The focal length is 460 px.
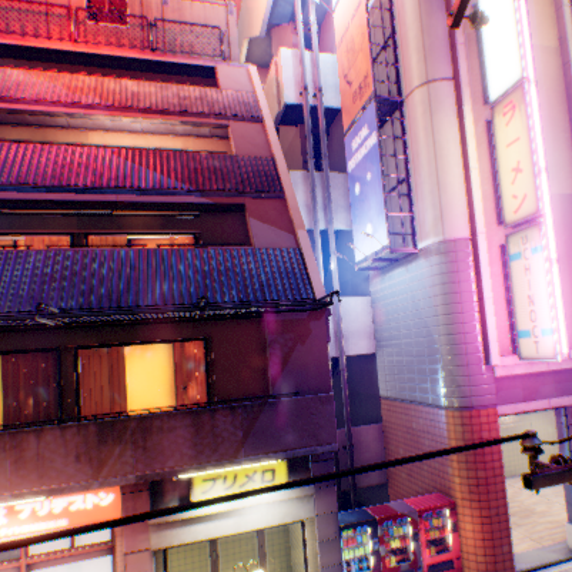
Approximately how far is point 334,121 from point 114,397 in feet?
47.6

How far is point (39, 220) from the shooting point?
12.0 m

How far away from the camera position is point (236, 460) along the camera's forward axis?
9054mm

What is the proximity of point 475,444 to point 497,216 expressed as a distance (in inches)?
436

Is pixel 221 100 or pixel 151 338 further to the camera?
pixel 221 100

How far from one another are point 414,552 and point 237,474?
204 inches

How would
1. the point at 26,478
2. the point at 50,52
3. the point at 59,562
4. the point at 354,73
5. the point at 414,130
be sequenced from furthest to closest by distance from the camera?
the point at 50,52 → the point at 354,73 → the point at 414,130 → the point at 59,562 → the point at 26,478

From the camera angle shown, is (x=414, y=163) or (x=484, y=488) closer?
(x=484, y=488)

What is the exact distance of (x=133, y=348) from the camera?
1088 centimetres

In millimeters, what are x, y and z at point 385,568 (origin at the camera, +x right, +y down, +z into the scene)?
(2490, 7051, 10717)

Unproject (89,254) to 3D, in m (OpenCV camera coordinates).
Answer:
(-4.05, -0.61, 10.07)

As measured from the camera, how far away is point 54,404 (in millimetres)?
10103

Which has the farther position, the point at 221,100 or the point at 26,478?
the point at 221,100

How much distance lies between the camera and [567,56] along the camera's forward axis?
44.2 ft

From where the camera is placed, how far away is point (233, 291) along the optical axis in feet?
32.4

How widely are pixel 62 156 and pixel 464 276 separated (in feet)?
35.0

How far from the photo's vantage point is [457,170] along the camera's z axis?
1227 cm

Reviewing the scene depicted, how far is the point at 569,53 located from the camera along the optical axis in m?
13.4

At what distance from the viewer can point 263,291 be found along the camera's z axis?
9991 mm

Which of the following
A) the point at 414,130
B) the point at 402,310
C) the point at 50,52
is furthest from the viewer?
the point at 50,52

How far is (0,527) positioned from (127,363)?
12.4 ft

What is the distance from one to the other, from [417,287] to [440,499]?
5.93 m

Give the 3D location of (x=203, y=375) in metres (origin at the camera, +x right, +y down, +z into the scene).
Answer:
(-1.90, 2.14, 10.81)
